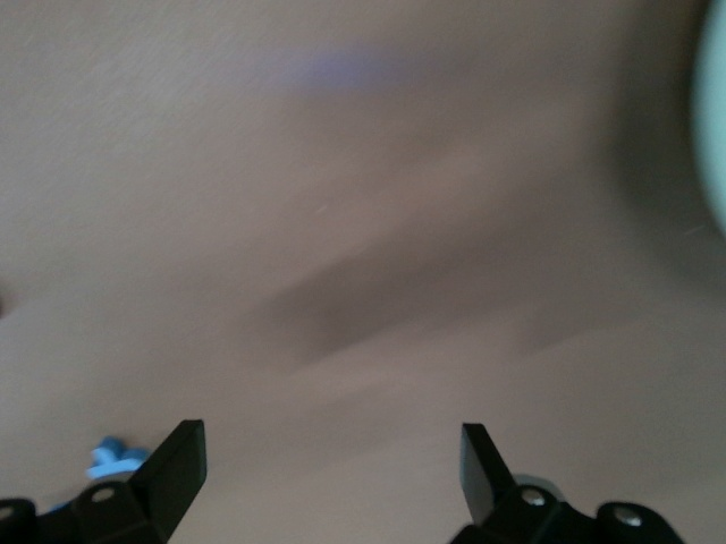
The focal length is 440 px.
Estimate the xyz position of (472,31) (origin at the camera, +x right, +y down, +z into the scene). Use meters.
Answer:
(0.036, -0.083, 0.149)

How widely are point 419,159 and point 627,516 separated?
0.415 ft

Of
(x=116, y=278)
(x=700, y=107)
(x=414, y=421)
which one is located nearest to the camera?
(x=700, y=107)

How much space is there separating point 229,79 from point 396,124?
6.2 cm

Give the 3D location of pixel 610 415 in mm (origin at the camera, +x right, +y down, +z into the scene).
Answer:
(126, 73, 224)

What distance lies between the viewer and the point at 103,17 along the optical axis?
147 millimetres

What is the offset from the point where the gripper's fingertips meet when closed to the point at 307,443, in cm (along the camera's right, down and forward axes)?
(-2.0, 3.1, 7.0)

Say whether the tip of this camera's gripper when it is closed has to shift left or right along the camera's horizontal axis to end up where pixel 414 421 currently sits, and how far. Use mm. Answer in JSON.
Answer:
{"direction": "right", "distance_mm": 36}

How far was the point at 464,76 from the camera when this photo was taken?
0.508 feet

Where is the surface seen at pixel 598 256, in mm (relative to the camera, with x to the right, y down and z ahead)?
(98, -7, 185)

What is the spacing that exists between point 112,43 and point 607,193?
7.50 inches

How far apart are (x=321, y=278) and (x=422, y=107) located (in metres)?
0.080

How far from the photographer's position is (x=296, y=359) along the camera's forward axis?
0.209 meters

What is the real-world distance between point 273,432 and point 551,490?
161mm

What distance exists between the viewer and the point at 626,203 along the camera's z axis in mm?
174

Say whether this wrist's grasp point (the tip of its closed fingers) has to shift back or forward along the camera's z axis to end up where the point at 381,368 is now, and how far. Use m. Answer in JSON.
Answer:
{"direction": "forward", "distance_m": 0.048}

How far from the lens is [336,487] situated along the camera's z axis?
249 mm

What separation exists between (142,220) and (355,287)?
3.63 inches

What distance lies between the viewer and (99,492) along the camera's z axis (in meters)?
0.103

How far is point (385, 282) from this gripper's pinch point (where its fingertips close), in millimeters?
65

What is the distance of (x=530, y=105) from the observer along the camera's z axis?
159 millimetres

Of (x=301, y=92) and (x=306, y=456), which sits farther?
(x=306, y=456)

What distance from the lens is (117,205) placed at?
17.6cm

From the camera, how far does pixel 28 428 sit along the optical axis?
230 mm

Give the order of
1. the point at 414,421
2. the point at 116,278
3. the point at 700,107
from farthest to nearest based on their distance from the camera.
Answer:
1. the point at 414,421
2. the point at 116,278
3. the point at 700,107

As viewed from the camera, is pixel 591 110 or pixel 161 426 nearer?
pixel 591 110

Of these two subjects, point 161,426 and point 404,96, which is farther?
point 161,426
